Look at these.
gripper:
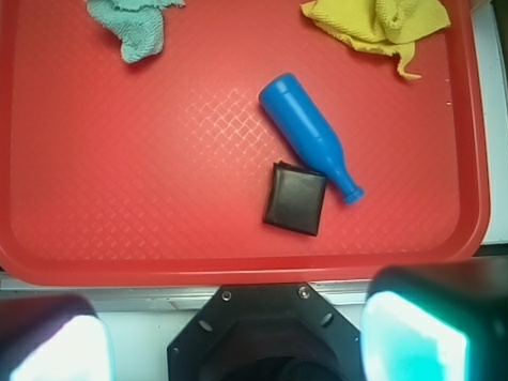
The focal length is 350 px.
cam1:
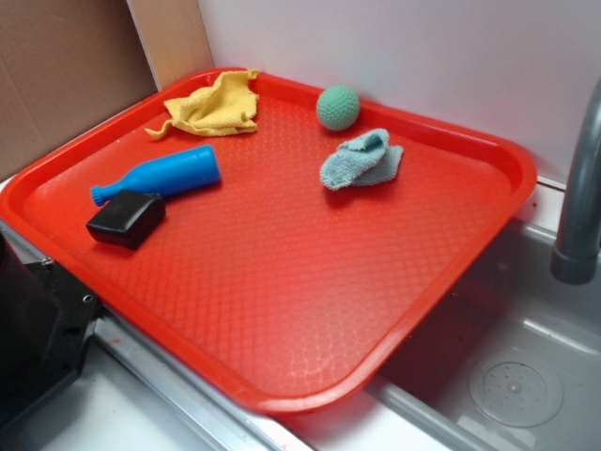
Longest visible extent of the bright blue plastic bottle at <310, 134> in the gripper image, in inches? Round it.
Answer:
A ruler laid along the bright blue plastic bottle at <310, 134> in the gripper image would read about 4 inches.
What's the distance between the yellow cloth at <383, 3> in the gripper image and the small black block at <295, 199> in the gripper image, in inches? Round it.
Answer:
Between the yellow cloth at <383, 3> in the gripper image and the small black block at <295, 199> in the gripper image, the distance is 7 inches.
